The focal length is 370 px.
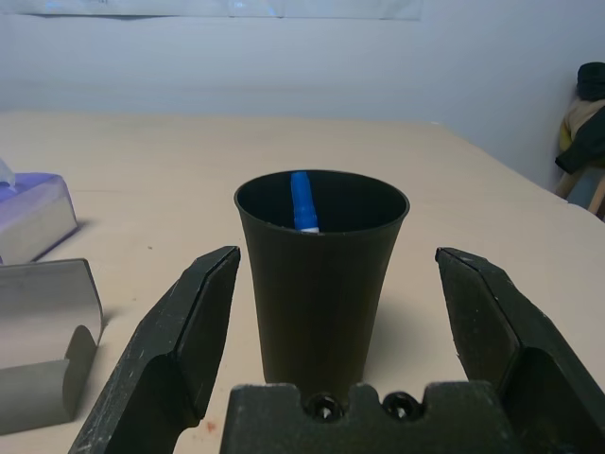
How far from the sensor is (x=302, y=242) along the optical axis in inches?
5.88

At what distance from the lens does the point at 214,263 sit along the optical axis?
10.4 cm

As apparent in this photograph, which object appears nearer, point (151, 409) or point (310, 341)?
point (151, 409)

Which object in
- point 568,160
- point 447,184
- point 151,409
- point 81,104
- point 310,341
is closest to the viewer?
point 151,409

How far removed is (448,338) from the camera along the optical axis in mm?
257

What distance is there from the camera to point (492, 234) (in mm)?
407

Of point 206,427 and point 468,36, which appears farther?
point 468,36

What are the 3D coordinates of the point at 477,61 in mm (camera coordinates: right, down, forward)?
(633, -578, 1300)

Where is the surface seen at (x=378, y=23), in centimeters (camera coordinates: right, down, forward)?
(27.2, -68.2, 125.0)

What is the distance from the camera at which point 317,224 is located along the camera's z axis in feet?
0.703

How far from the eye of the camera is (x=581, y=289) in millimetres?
313

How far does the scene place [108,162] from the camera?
24.77 inches

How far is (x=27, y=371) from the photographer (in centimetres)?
18.8

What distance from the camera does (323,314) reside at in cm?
17.1

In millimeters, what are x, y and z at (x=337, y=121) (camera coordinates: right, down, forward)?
(109, -290, 1041)

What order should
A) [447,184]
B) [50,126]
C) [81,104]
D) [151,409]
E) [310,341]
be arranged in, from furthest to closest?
[81,104], [50,126], [447,184], [310,341], [151,409]

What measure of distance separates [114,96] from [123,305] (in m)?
1.335

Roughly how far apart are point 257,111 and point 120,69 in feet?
1.673

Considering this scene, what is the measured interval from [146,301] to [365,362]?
172mm

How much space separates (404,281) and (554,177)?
1529 mm

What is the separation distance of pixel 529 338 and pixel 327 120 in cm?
102.6

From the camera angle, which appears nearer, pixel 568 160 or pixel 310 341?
pixel 310 341

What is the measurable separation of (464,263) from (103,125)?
1.011 metres
